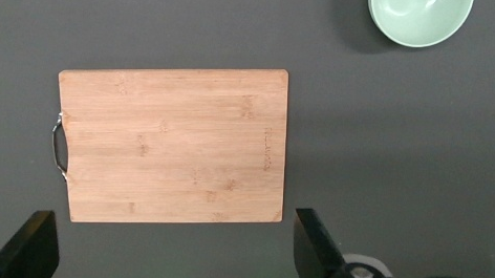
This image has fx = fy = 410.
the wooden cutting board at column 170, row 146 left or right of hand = Left
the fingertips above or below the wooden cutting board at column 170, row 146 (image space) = Below
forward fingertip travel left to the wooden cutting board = 43.7 cm
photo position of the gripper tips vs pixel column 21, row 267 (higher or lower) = Higher
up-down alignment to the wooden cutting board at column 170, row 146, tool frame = Down by 7.2 cm
